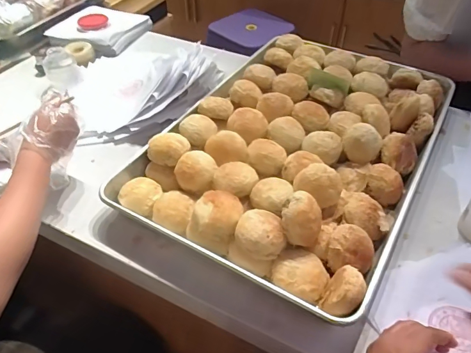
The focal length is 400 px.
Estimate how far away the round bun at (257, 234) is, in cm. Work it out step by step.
Edges: (234, 235), (285, 235)
True size: about 6.6 cm
Apparent size = 285 - 234 = 51 px
Distance from the camera = focal length * true size / apparent size = 400 * 6.6 / 51 = 51.8 cm
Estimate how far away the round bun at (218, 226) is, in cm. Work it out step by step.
Edges: (227, 191), (204, 247)
True size: about 8.3 cm
Apparent size = sqrt((227 - 204)^2 + (247 - 191)^2) = 61 px
Distance from the camera = focal length * true size / apparent size = 400 * 8.3 / 61 = 54.4 cm
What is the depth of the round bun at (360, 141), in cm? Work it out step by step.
Edges: (361, 122), (361, 164)
True size: about 6.7 cm
Apparent size = 164 - 122 = 42 px
Distance from the camera = focal length * true size / apparent size = 400 * 6.7 / 42 = 63.8 cm
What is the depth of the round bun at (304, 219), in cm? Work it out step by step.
Edges: (301, 190), (301, 246)
True size: about 7.3 cm
Apparent size = 246 - 190 = 56 px
Distance from the camera = focal length * true size / apparent size = 400 * 7.3 / 56 = 52.1 cm
